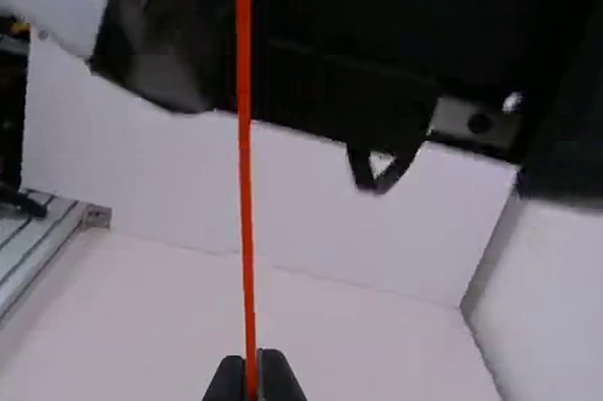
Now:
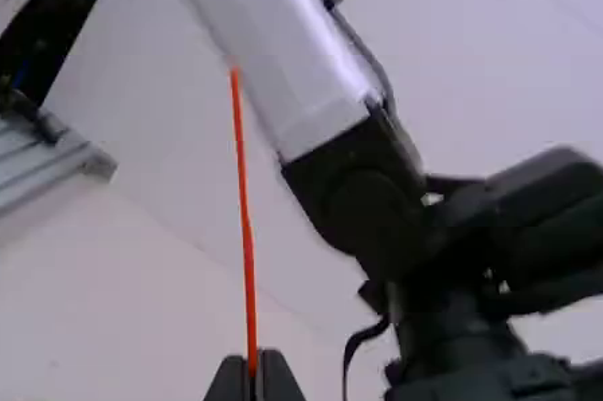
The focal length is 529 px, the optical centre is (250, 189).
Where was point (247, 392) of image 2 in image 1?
on the gripper
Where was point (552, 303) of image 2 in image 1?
moved
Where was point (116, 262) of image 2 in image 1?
[142, 300]
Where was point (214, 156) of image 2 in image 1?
[194, 166]
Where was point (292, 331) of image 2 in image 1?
[333, 298]
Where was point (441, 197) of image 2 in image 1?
moved
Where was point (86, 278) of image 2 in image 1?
[119, 326]
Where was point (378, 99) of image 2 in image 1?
moved
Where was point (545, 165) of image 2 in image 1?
moved
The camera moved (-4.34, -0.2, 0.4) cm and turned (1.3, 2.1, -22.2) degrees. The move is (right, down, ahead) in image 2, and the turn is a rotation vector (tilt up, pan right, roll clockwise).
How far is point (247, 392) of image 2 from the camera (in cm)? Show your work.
Match in image 1: it moves with the camera, so can't triangulate
Depth ≈ 7.7 cm
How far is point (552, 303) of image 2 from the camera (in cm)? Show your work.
Match in image 1: it moved, so can't triangulate
Depth ≈ 23.9 cm
